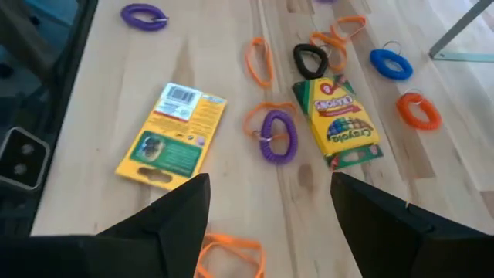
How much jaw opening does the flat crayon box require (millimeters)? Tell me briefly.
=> Something like 73 millimetres.
